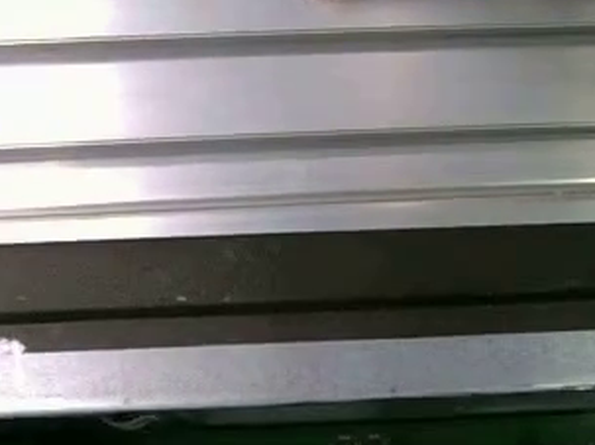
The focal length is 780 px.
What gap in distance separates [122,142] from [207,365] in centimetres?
21.0

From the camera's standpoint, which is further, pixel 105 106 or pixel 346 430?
pixel 105 106

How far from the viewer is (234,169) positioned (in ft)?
0.915

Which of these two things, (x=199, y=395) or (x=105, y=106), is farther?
(x=105, y=106)

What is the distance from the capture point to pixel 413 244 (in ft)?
0.277

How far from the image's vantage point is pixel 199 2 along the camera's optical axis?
301mm

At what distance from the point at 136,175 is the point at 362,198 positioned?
0.078 meters

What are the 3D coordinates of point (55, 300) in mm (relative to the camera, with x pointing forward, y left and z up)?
(85, 25, -9)

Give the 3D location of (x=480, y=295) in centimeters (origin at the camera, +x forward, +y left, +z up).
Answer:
(8.2, -2.0, -0.8)

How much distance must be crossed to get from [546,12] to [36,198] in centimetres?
19.4

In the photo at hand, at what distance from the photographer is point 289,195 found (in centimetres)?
27.4

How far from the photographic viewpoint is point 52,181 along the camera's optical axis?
28.2 cm

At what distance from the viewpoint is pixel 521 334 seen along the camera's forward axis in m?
0.082

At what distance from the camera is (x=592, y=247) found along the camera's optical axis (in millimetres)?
83

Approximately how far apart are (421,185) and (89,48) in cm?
12.9

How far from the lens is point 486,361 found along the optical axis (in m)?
0.081

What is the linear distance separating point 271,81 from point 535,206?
4.07 inches

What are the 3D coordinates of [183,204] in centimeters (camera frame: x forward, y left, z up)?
(27.6, 3.8, 0.5)

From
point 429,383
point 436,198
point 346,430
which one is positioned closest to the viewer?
point 429,383

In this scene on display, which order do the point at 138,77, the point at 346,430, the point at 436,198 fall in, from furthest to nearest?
the point at 138,77
the point at 436,198
the point at 346,430

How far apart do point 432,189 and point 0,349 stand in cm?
20.3

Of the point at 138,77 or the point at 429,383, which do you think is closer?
the point at 429,383

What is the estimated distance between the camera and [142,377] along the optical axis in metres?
0.083
